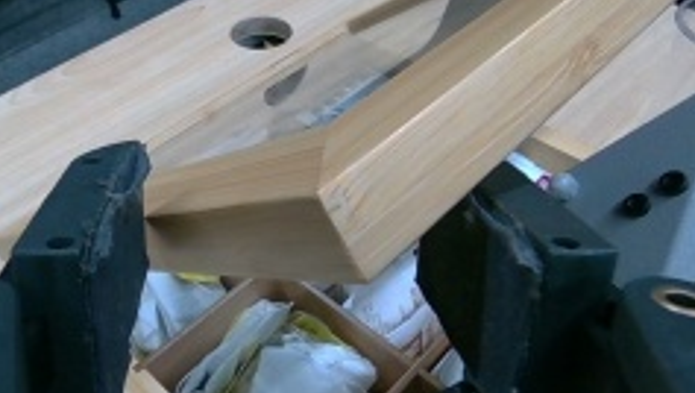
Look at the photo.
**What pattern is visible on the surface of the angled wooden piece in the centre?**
It displays a natural wood grain of fine lines.

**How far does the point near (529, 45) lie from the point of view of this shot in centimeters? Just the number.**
10.4

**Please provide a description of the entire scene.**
Two dark gripper fingers extend into view on either side of an angled piece of light wood with a mitred corner. Beneath it is a compartmented wooden container with crumpled white and yellow packets inside. A pale wooden surface with a round hole lies behind, and a grey surface with two small black round objects is visible on the right.

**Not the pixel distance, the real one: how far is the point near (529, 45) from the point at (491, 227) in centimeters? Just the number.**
3.0

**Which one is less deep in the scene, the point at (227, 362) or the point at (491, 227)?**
point at (491, 227)

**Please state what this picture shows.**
The picture shows a light wooden frame-like object between two dark gripper fingers, above a divided wooden container holding white and yellow packets.

